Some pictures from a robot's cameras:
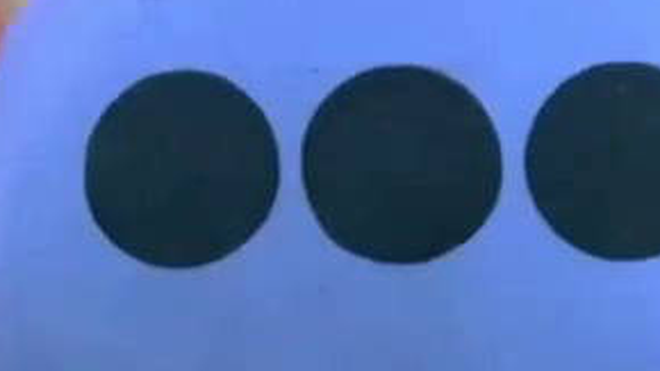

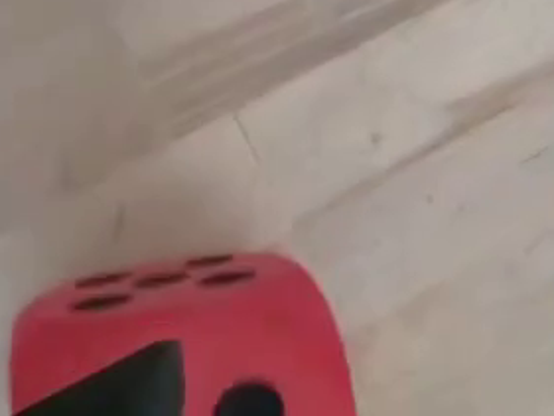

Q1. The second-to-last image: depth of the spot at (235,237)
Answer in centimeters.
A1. Approximately 6.2 centimetres

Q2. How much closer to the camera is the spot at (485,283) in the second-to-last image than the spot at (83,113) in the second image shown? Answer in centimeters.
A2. 15.2 centimetres

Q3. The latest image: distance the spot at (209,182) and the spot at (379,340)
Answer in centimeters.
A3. Approximately 8.9 centimetres

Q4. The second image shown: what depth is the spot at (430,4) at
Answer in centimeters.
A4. Approximately 23.8 centimetres

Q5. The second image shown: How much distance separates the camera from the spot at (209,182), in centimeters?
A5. Approximately 22.5 centimetres

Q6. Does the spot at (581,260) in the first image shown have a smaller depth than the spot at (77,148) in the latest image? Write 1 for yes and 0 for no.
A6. 1

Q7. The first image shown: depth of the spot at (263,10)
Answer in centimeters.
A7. Approximately 6.3 centimetres

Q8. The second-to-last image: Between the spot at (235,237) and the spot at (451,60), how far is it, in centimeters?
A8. Approximately 2.3 centimetres

